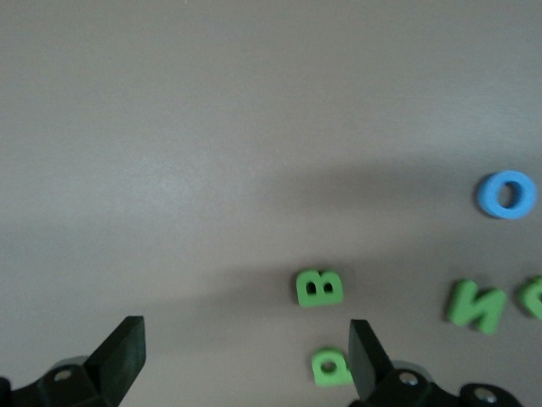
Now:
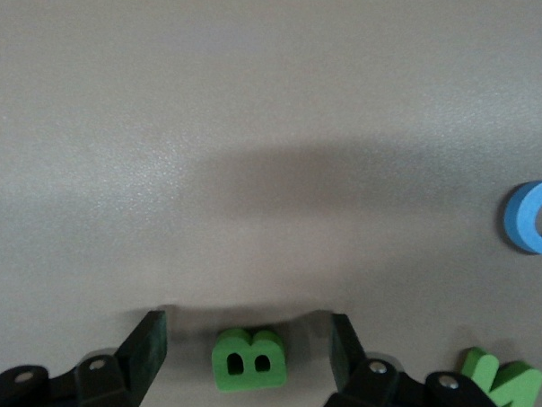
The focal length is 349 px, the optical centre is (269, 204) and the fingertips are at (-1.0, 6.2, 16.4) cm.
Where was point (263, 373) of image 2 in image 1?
[328, 295]
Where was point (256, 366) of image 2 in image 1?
[324, 290]
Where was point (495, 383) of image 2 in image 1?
[476, 299]
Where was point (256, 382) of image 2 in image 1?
[324, 301]
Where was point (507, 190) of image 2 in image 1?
[479, 177]
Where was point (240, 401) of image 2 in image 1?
[313, 314]
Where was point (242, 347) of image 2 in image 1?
[315, 277]
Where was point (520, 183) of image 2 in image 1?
[488, 173]
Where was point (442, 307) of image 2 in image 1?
[440, 253]
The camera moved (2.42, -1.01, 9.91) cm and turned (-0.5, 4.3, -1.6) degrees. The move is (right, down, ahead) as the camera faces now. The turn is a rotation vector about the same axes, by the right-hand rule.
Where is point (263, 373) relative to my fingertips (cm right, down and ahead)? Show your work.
Match in image 1: (328, 295)
Lens distortion: small
Corrected for the turn = (328, 295) rotated by (0.5, -4.3, 1.6) degrees = (299, 292)
Disparity in y = 292 - 373 = -81 px
Pixels from centre = 292 - 204 = 88 px
Depth = (focal length * move down - pixels from centre * move ahead) / disparity = (349 * (-1.01) - 88 * 9.91) / (-81) = (-352.49 - 872.08) / (-81) = -1224.57 / (-81) = 15.1 cm
Right of the camera = (x - centre x) * depth / focal length = (263 - 269) * 15.1 / 349 = -0.3 cm
Down from the camera = (y - centre y) * depth / focal length = (373 - 204) * 15.1 / 349 = 7.3 cm
From the fingertips = (right, down, depth) - fingertips = (-0.3, 7.3, 15.1) - (-1.0, 6.2, 16.4) = (0.7, 1.1, -1.3) cm
Between the fingers? maybe
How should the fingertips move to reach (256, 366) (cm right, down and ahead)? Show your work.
Match in image 1: (324, 290)
Lens distortion: small
Corrected for the turn = (324, 290) rotated by (0.5, -4.3, 1.6) degrees = (295, 287)
Disparity in y = 287 - 366 = -79 px
Pixels from centre = 287 - 204 = 83 px
Depth = (focal length * move down - pixels from centre * move ahead) / disparity = (349 * (-1.01) - 83 * 9.91) / (-79) = (-352.49 - 822.53) / (-79) = -1175.02 / (-79) = 14.9 cm
Right of the camera = (x - centre x) * depth / focal length = (256 - 269) * 14.9 / 349 = -0.6 cm
Down from the camera = (y - centre y) * depth / focal length = (366 - 204) * 14.9 / 349 = 6.9 cm
From the fingertips = (right, down, depth) - fingertips = (-0.6, 6.9, 14.9) - (-1.0, 6.2, 16.4) = (0.4, 0.7, -1.5) cm
Between the fingers? yes
